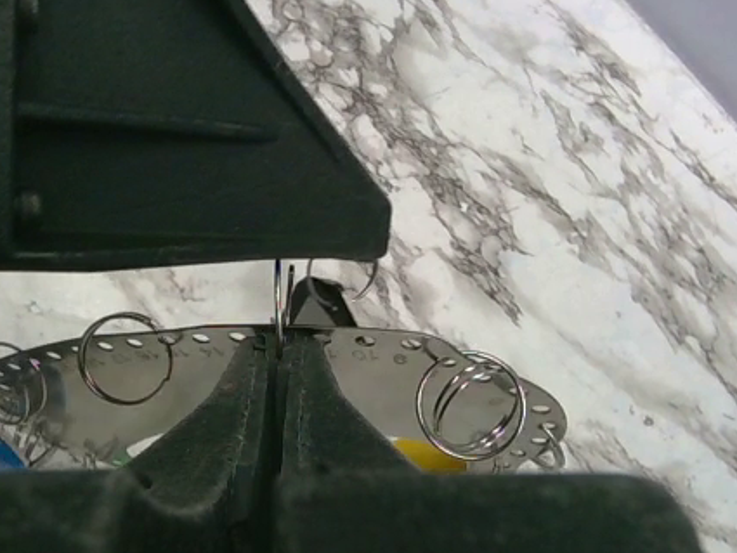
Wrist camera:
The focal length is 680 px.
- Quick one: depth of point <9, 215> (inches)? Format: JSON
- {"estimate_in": 3.7}
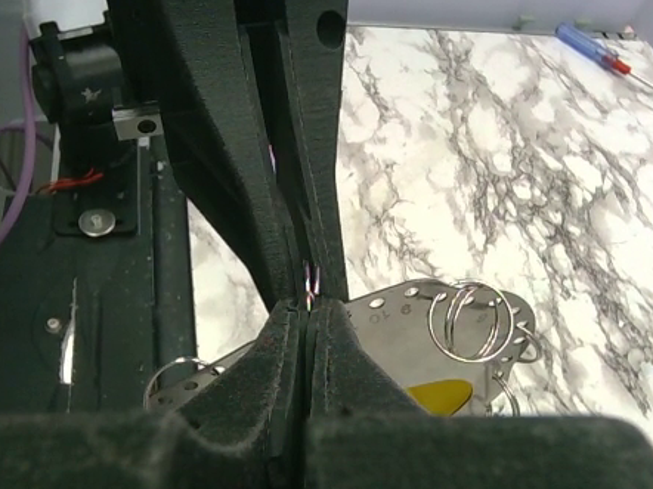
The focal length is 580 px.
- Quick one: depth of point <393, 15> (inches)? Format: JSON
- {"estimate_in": 32.8}
